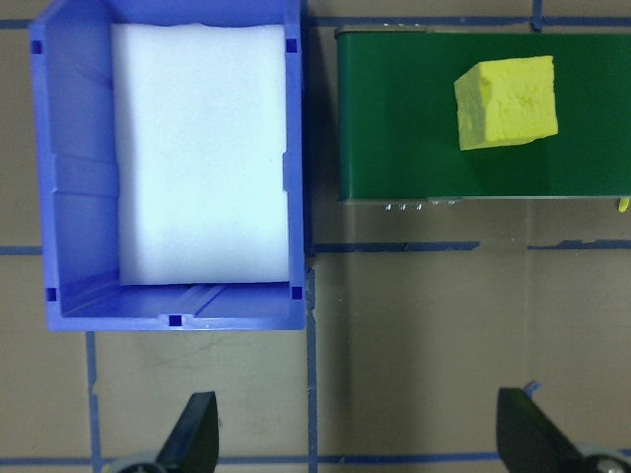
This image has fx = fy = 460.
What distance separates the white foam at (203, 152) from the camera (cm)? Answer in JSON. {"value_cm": 43.3}
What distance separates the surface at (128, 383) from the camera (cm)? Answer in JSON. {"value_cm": 49.1}
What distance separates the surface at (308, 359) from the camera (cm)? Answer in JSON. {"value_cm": 48.2}
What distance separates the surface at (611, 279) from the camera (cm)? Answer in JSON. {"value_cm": 47.3}
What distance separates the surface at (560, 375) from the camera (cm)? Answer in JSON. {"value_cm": 48.5}
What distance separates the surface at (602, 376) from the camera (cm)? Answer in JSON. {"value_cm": 48.0}
